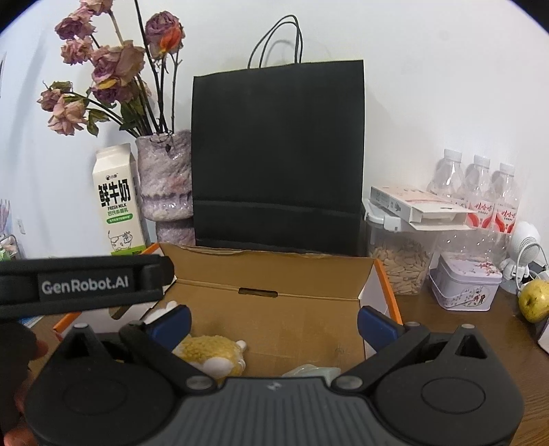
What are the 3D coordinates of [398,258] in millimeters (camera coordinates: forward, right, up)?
(332, 174, -17)

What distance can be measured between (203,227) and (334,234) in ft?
0.659

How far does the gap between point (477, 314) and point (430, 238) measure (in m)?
0.149

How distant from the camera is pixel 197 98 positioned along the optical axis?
0.319m

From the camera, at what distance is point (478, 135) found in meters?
0.306

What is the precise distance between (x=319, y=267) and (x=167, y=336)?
256 mm

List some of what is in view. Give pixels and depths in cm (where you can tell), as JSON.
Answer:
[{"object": "yellow plush toy", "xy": [213, 351], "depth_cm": 19.9}, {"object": "yellow-green apple", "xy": [533, 300]}]

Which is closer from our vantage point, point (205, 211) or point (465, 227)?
point (465, 227)

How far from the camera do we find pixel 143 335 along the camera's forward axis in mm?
76

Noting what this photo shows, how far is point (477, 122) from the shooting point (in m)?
0.296

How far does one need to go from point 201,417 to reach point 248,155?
0.333m

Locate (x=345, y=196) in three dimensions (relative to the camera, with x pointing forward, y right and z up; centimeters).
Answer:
(31.1, 8.7, 6.4)

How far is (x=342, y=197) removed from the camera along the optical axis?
313 mm

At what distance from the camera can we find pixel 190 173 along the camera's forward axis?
1.261ft

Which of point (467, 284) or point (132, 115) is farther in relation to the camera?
point (132, 115)

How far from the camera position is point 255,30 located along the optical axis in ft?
1.100

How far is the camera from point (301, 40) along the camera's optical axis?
0.970 ft

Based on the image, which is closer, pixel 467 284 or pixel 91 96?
pixel 467 284
